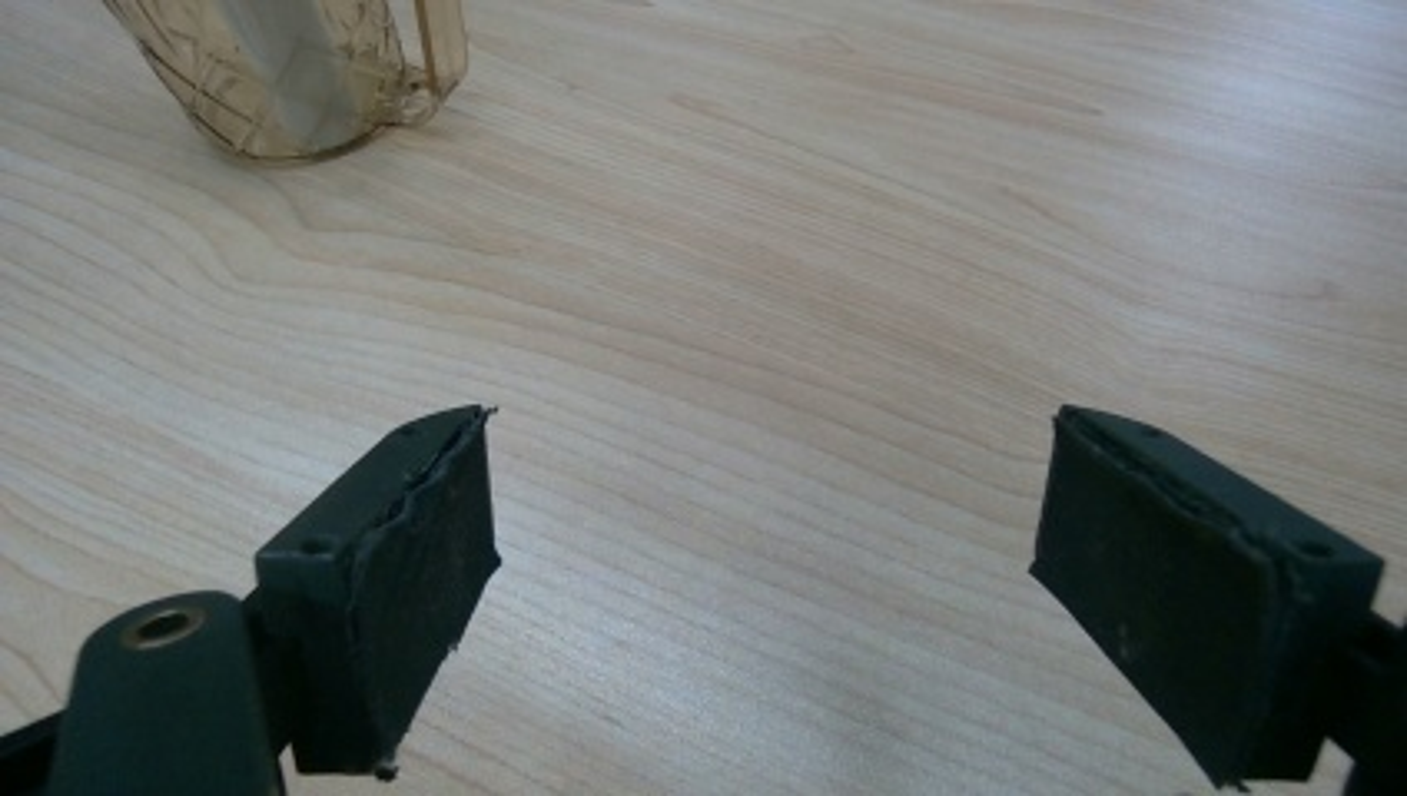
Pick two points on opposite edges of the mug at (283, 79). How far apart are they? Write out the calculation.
True size ≈ 8.4 cm
Opposite edges: (164, 79), (459, 79)
Size in the image = 459 − 164 = 295 px
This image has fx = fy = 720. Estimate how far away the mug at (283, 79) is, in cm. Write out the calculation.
Distance from the camera = focal length × true size / size in the image = 720 × 8.4 / 295 = 20.5 cm
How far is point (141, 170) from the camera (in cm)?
23.0
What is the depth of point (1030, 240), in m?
0.219
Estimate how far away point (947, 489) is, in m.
0.171
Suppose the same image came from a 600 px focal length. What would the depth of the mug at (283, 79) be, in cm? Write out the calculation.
Distance from the camera = focal length × true size / size in the image = 600 × 8.4 / 295 = 17.1 cm
